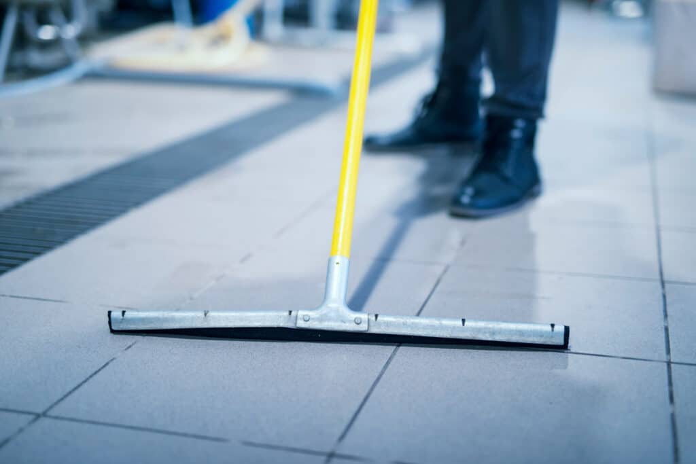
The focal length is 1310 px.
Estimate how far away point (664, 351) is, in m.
1.604
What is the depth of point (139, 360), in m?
1.579
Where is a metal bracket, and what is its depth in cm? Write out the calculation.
Location: (335, 304)
Edge pixels: (331, 329), (341, 256)
Size in the image = sqrt((341 - 331)^2 + (329 - 256)^2) = 74 px
True size: about 9.1 cm
Depth = focal length * true size / size in the image = 1310 * 9.1 / 74 = 161.1 cm
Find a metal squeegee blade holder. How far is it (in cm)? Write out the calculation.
Location: (342, 323)
Edge pixels: (109, 312), (568, 329)
Size in the image = sqrt((568 - 109)^2 + (329 - 312)^2) = 459 px
True size: about 56.0 cm
Depth = focal length * true size / size in the image = 1310 * 56.0 / 459 = 159.8 cm
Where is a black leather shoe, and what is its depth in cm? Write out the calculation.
Location: (436, 121)
Edge pixels: (368, 149), (478, 104)
Size in the image = sqrt((478 - 368)^2 + (149 - 104)^2) = 119 px
True size: about 24.0 cm
Depth = focal length * true size / size in the image = 1310 * 24.0 / 119 = 264.2 cm
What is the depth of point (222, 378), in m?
1.534
